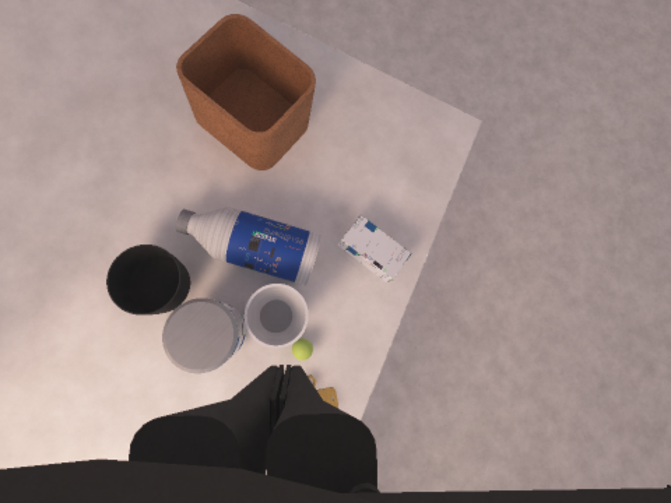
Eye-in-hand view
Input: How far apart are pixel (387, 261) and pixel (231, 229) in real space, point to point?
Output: 20.2cm
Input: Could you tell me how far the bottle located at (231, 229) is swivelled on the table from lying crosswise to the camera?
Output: 15°
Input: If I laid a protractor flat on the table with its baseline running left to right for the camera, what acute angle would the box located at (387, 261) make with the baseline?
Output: 37°
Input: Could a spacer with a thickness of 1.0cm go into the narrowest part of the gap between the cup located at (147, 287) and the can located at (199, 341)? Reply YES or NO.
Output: YES
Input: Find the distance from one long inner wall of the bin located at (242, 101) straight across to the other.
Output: 10.6cm
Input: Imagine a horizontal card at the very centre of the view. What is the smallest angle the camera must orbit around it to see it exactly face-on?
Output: 14°
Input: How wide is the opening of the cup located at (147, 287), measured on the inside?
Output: 7.6cm
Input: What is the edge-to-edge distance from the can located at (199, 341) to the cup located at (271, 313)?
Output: 0.7cm
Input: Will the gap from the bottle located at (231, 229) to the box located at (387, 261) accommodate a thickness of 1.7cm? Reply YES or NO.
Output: YES
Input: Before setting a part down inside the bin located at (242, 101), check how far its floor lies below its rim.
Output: 9.3cm
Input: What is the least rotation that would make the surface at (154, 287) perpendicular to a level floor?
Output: 90°
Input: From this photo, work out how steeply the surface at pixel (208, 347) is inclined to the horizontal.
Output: 0°
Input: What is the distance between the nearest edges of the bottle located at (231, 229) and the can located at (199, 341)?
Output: 4.8cm
